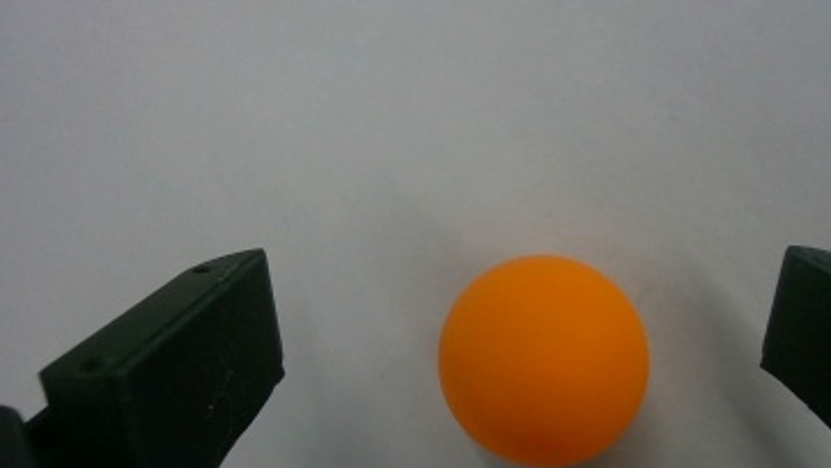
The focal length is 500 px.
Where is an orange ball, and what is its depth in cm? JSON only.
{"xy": [545, 359], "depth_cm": 8.8}
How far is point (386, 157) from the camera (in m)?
0.13
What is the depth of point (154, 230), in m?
0.14
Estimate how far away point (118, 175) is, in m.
0.14
